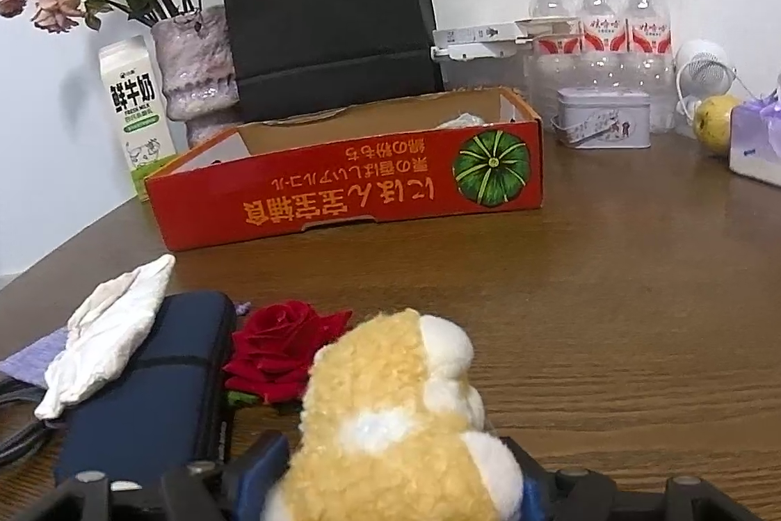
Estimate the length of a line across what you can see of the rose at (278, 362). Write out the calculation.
Real size ≈ 4.6 cm
Edge pixels: (265, 402), (300, 302)
Size in the image = √((300 - 265)² + (402 - 302)²) = 106 px
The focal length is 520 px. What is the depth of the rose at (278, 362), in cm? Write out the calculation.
Distance = focal length · real size / size in the image = 520 · 4.6 / 106 = 22.6 cm
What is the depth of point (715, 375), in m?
0.197
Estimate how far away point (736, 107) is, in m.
0.381
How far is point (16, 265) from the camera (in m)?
1.026
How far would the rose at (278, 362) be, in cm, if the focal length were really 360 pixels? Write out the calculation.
Distance = focal length · real size / size in the image = 360 · 4.6 / 106 = 15.6 cm
